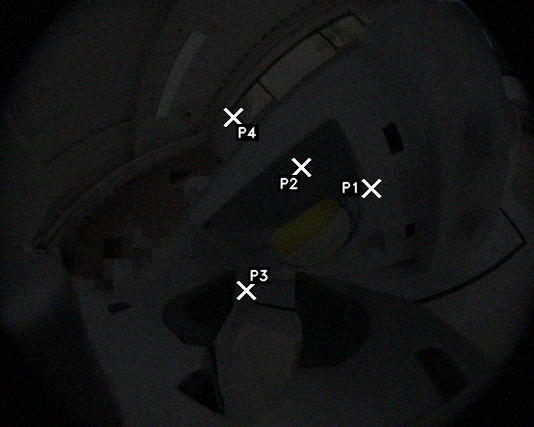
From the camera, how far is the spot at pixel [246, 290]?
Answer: around 0.281 meters
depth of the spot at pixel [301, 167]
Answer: around 0.340 meters
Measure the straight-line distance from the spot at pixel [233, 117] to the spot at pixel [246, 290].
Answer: around 3.422 meters
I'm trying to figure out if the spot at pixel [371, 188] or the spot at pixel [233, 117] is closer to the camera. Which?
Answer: the spot at pixel [371, 188]
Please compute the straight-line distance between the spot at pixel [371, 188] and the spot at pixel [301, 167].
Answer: around 0.267 meters
